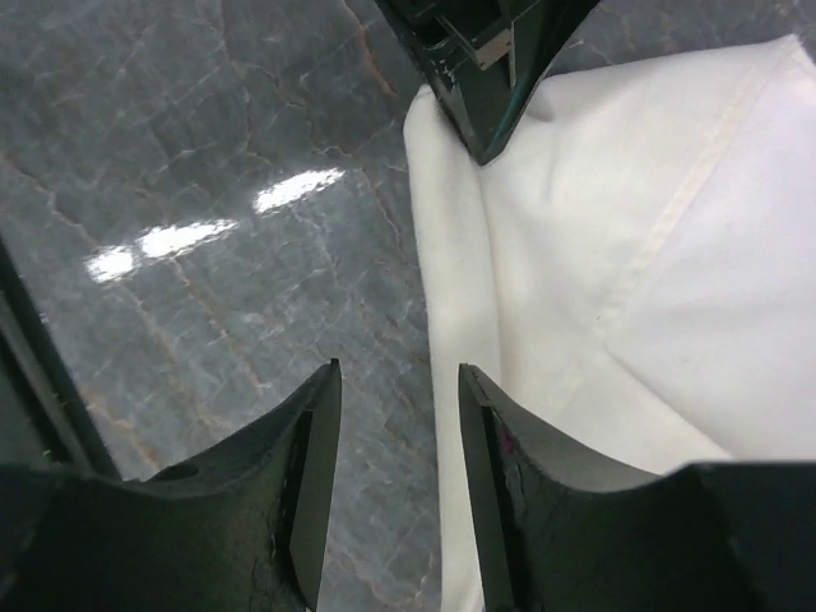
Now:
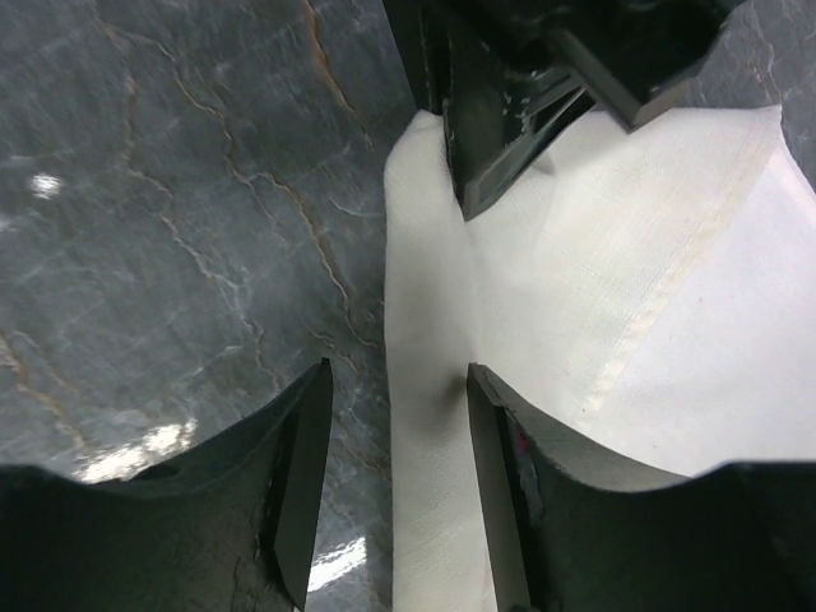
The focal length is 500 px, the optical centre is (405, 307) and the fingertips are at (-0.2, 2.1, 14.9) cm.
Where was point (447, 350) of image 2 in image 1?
[470, 282]
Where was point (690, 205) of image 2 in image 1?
[690, 135]
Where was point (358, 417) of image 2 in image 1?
[412, 325]
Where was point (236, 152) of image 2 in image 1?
[315, 133]
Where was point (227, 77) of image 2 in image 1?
[307, 82]
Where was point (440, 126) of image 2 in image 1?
[431, 94]
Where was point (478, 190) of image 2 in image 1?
[478, 141]
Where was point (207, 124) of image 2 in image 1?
[295, 116]
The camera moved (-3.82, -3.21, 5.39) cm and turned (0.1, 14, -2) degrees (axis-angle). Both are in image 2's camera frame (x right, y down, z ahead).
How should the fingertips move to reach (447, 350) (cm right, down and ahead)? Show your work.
Same point in image 1: (470, 282)
Lens distortion: small
With the camera's turn undone = (470, 282) rotated by (-0.1, -14, 2) degrees = (348, 283)
Shift in x = 348 − 447 = -99 px
Pixels from centre = 348 − 405 = -57 px
Depth = (focal length × move right − pixels from centre × move ahead) ÷ shift = (500 × (-3.82) − (-57) × 5.39) ÷ (-99) = (-1910 − (-307.23)) ÷ (-99) = -1602.77 ÷ (-99) = 16.2 cm
Right of the camera = (x − centre x) × depth ÷ focal length = (447 − 405) × 16.2 ÷ 500 = 1.4 cm
Down from the camera = (y − centre y) × depth ÷ focal length = (350 − 307) × 16.2 ÷ 500 = 1.4 cm
From the fingertips = (right, down, depth) − fingertips = (1.4, 1.4, 16.2) − (-0.2, 2.1, 14.9) = (1.6, -0.7, 1.3) cm
Between the fingers? maybe
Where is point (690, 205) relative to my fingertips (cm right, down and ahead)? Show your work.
Same point in image 1: (690, 135)
Lens distortion: small
With the camera's turn undone = (690, 135) rotated by (-0.1, -14, 2) degrees = (550, 160)
Shift in x = 550 − 690 = -140 px
Pixels from centre = 550 − 405 = 145 px
Depth = (focal length × move right − pixels from centre × move ahead) ÷ shift = (500 × (-3.82) − 145 × 5.39) ÷ (-140) = (-1910 − 781.55) ÷ (-140) = -2691.55 ÷ (-140) = 19.2 cm
Right of the camera ≈ 11.1 cm
Down from the camera ≈ -3.9 cm
From the fingertips = (right, down, depth) − fingertips = (11.1, -3.9, 19.2) − (-0.2, 2.1, 14.9) = (11.3, -6.0, 4.3) cm
Between the fingers? no
